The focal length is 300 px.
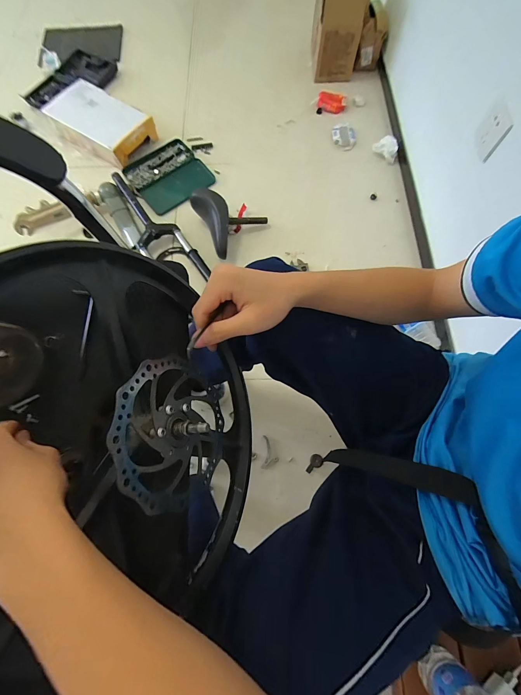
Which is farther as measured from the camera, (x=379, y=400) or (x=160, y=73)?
(x=160, y=73)

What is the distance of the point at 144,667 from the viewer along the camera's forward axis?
0.174m

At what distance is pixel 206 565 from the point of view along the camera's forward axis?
0.366 meters

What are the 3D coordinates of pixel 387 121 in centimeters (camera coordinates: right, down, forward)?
(45.8, -81.7, 108.1)

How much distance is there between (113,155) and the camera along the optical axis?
103.3cm

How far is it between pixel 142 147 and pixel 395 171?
0.890 meters

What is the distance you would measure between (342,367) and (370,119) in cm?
109.5

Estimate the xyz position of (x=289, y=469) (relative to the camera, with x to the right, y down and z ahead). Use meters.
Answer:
(0.073, 0.310, 0.756)

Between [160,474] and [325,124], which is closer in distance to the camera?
[160,474]

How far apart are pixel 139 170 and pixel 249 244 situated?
0.492 metres

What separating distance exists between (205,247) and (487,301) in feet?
2.571

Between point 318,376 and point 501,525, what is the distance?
0.270m

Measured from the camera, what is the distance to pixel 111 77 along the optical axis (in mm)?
1238

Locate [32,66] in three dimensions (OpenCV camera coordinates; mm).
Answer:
(-993, -1219, 1299)

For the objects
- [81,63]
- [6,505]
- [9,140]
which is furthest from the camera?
[81,63]

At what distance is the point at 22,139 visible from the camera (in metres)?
0.285

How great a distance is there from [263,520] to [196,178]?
1.057 metres

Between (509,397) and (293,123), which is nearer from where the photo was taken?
(509,397)

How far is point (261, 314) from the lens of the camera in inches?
11.71

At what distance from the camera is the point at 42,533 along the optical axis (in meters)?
0.202

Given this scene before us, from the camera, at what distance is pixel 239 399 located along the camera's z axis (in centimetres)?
50.0

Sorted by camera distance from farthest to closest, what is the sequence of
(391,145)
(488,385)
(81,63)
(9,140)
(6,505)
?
(81,63) → (391,145) → (488,385) → (9,140) → (6,505)

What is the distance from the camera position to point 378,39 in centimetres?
109.7
